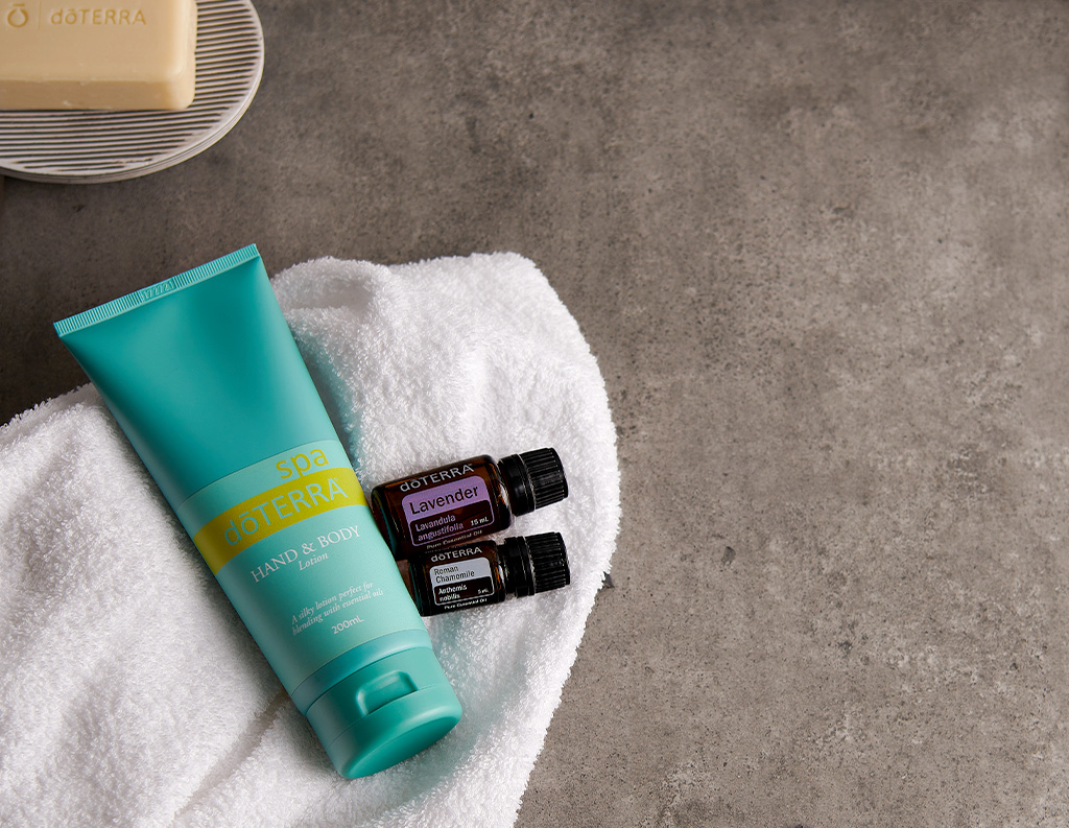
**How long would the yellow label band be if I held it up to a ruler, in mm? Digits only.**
60

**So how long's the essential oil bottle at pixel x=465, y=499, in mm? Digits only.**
72

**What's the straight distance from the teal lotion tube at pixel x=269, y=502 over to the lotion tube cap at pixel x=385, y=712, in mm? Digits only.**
83

